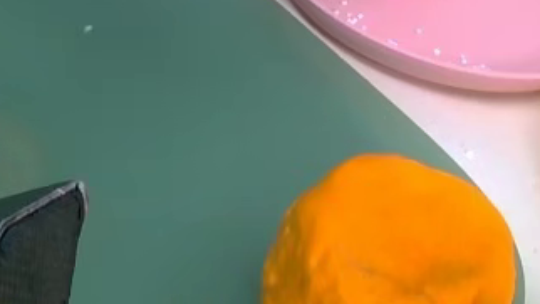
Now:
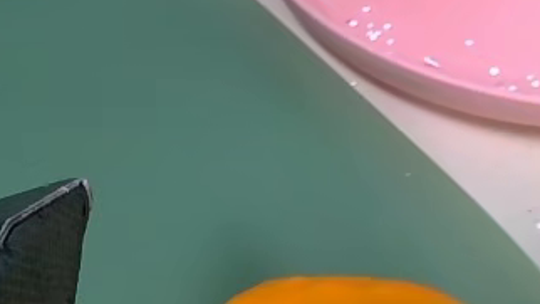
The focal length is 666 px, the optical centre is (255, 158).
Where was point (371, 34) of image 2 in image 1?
[350, 21]
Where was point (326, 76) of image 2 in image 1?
[323, 50]
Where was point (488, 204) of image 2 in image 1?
[437, 139]
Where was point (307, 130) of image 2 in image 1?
[315, 87]
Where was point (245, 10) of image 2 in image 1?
out of view
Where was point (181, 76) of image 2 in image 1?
[220, 45]
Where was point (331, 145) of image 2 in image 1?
[332, 97]
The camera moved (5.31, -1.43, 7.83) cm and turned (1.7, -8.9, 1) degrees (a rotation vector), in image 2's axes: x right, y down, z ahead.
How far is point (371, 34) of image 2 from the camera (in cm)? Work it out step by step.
In image 1: (350, 21)
Lens distortion: small
With the camera's turn undone = (350, 21) rotated by (-1.7, 8.9, -1) degrees = (456, 35)
Shift in x = 456 - 371 = 85 px
Pixels from centre = 456 - 255 = 201 px
Depth = (focal length * move right - pixels from centre * move ahead) / shift = (666 * 5.31 - 201 * 7.83) / 85 = (3536.46 - 1573.83) / 85 = 1962.63 / 85 = 23.1 cm
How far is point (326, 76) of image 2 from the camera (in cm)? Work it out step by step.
In image 1: (323, 50)
Lens distortion: small
With the camera's turn undone = (323, 50) rotated by (-1.7, 8.9, -1) degrees = (428, 65)
Shift in x = 428 - 326 = 102 px
Pixels from centre = 428 - 255 = 173 px
Depth = (focal length * move right - pixels from centre * move ahead) / shift = (666 * 5.31 - 173 * 7.83) / 102 = (3536.46 - 1354.59) / 102 = 2181.87 / 102 = 21.4 cm
